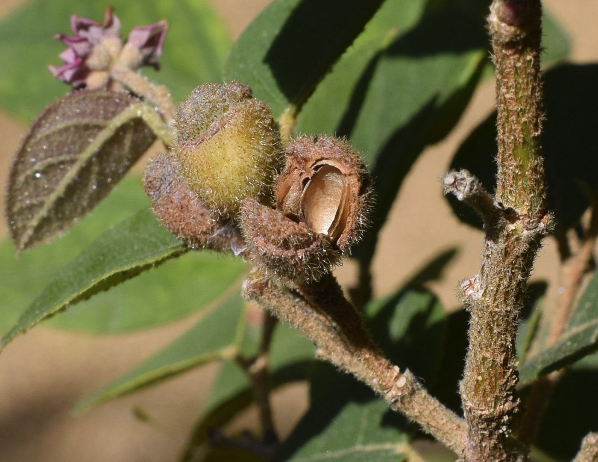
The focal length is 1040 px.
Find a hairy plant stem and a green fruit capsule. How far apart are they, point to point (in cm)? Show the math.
Hairy plant stem: at (354, 350), depth ≈ 8.1 cm
Green fruit capsule: at (228, 146), depth ≈ 7.4 cm
Offset across the image ≈ 1.8 cm
Depth offset = 8.1 - 7.4 = 0.7 cm
Total distance = sqrt(offset across the image^2 + depth offset^2) = sqrt(1.8^2 + 0.7^2) = 1.9 cm
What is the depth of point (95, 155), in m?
0.090
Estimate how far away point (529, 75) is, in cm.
6.8
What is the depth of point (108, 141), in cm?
9.0
